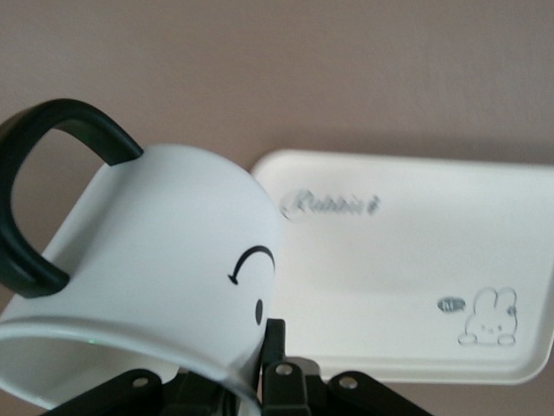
Please estimate how far the tray at pixel (434, 264) lies from the cup at pixel (157, 255). I need it in cm. 31.0 centimeters
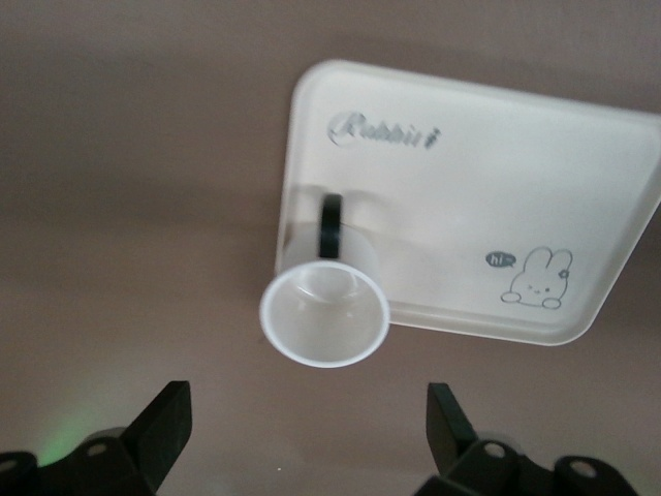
Please estimate how far the small white cup at pixel (323, 313) lies from pixel (597, 364). I need it in cm. 29.8 centimeters
